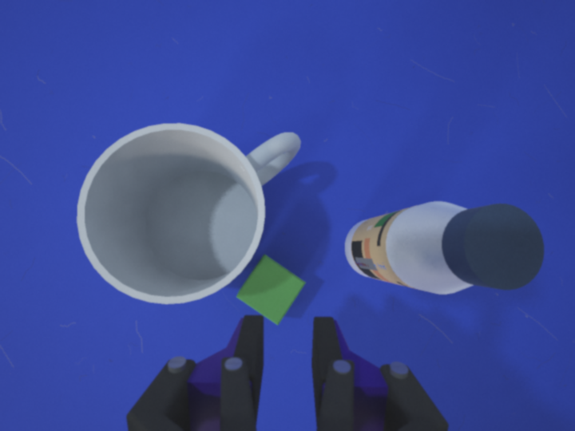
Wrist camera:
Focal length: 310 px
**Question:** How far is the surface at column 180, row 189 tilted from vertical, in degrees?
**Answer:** About 90 deg.

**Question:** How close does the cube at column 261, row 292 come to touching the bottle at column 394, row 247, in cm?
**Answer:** About 3.7 cm.

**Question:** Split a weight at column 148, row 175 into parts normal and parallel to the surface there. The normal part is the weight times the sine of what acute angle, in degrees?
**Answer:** About 0 deg.

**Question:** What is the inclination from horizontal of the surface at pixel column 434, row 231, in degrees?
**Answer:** About 71 deg.

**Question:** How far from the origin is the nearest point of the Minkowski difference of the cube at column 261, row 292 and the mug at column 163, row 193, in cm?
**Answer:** About 0.6 cm.

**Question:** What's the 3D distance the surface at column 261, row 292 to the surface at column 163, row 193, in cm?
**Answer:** About 9.7 cm.

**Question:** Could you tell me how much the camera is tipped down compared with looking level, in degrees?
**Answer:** About 82 deg.

